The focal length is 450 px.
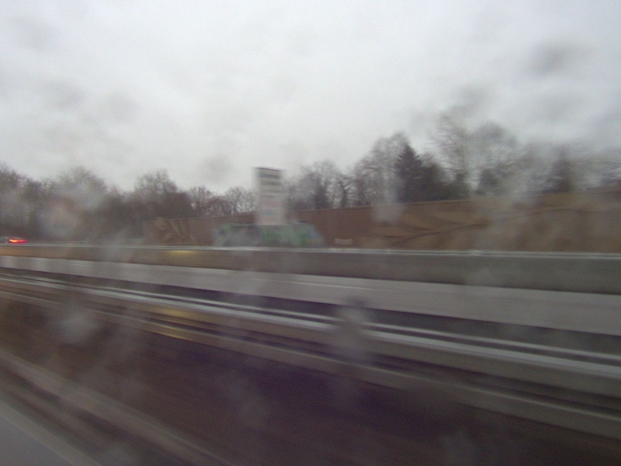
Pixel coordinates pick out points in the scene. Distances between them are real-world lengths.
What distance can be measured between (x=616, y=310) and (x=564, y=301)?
0.22 m

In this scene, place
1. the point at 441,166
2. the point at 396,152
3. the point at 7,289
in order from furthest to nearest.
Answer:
the point at 396,152
the point at 441,166
the point at 7,289

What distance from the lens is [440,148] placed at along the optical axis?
2351 inches

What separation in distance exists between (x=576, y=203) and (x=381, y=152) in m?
48.6

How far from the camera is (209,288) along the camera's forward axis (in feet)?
35.4

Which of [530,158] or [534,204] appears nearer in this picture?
[534,204]

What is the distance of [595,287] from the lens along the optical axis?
2.40 metres

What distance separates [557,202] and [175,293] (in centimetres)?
1970

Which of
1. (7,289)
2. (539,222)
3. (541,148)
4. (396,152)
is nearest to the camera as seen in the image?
(7,289)

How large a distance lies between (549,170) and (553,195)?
26.4 meters

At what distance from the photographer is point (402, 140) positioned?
67638 millimetres

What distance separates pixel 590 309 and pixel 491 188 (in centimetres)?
5548

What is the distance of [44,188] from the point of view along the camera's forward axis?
7078 cm

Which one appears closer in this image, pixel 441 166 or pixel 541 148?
pixel 541 148

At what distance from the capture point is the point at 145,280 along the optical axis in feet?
40.9

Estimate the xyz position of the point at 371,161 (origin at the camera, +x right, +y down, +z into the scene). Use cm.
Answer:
(653, -761, 5005)

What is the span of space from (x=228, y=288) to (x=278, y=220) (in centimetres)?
1551

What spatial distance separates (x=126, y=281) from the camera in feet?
40.4

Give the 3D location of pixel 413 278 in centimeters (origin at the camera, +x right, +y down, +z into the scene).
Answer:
(66, 28, 298)

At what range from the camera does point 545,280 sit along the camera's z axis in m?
2.51

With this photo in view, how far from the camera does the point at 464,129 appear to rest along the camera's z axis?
5838cm

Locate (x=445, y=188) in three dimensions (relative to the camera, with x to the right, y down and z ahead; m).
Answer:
(15.94, -5.21, 55.16)

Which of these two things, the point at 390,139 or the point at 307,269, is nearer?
the point at 307,269
